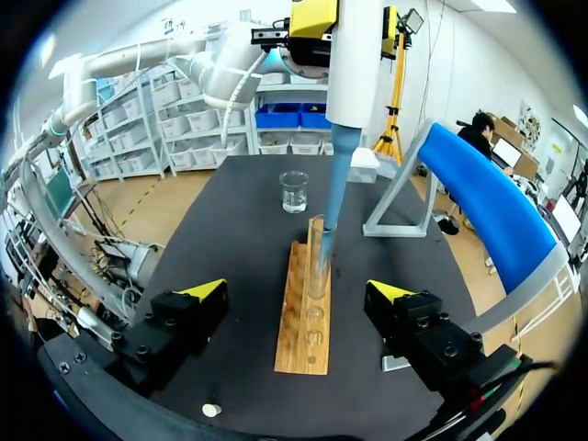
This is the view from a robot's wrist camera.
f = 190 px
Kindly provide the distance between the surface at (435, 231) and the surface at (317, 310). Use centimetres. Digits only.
39.2
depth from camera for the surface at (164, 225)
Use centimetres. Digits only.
151.6
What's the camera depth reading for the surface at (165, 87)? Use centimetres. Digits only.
133.0
